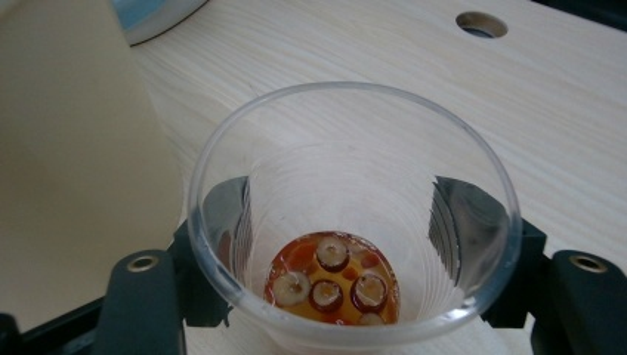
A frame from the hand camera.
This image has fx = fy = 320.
Of the two, the surface at <197, 153> and the perforated strainer insert at <74, 148>, which is closest to the camera?
a. the surface at <197, 153>
b. the perforated strainer insert at <74, 148>
b
Of the two, the surface at <77, 46> and the surface at <596, 178>, which is closest to the camera?
a. the surface at <596, 178>
b. the surface at <77, 46>
b
Of the two, the surface at <580, 200> and the surface at <37, 138>, which is closest to the camera?
a. the surface at <37, 138>
b. the surface at <580, 200>
a
